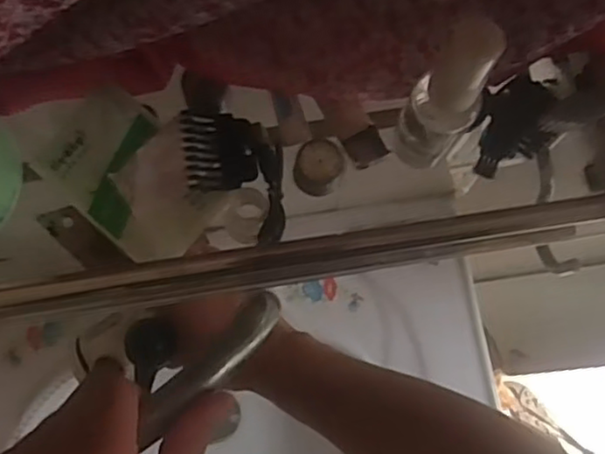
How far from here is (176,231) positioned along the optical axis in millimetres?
311

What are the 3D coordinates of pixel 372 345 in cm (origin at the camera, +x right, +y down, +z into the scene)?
(7.0, 12.4, 68.3)

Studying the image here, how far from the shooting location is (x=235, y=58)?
299 millimetres

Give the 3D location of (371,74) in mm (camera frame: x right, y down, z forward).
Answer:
(30, -68, 299)

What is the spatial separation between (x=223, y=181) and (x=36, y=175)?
0.303 feet

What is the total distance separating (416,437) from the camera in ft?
1.440

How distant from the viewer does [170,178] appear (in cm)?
31.3

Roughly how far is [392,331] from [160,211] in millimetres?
427

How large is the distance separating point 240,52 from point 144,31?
6.0 centimetres

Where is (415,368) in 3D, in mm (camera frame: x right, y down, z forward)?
(114, 146, 675)

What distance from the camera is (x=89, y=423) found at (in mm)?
304

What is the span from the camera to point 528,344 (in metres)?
1.379

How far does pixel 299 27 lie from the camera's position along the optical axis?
0.299m

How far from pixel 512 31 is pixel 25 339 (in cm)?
56.9

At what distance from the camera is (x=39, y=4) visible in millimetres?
206

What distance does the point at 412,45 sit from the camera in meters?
0.289
